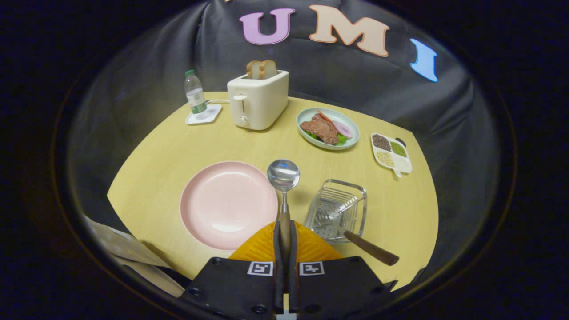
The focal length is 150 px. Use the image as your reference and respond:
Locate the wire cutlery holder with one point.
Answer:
(338,209)

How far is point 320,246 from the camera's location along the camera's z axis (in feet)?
0.299

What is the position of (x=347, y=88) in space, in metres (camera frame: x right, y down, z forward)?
(0.276, -0.410, 0.538)

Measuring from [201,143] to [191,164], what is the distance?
0.092 meters

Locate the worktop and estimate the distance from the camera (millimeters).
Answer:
[169,146], 380 millimeters

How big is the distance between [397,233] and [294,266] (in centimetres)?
35.7

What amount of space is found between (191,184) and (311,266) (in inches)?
12.38

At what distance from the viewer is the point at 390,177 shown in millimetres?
352

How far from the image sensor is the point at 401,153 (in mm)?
392

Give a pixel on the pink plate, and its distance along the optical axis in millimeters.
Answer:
(226,204), 280 millimeters

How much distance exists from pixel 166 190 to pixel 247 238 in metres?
0.269

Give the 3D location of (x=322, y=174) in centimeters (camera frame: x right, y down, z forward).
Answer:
(8.7, 2.6, 35.2)

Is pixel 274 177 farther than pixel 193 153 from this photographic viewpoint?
No

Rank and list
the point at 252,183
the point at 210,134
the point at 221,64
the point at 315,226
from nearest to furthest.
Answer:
1. the point at 315,226
2. the point at 252,183
3. the point at 210,134
4. the point at 221,64

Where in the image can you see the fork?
[371, 248]

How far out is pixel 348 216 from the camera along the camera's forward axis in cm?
27.1

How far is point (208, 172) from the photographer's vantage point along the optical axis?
30.7 cm

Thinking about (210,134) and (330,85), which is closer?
(210,134)

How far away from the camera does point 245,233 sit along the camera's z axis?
0.241 m

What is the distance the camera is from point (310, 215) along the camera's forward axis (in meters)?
0.264

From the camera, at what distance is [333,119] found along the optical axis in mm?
487
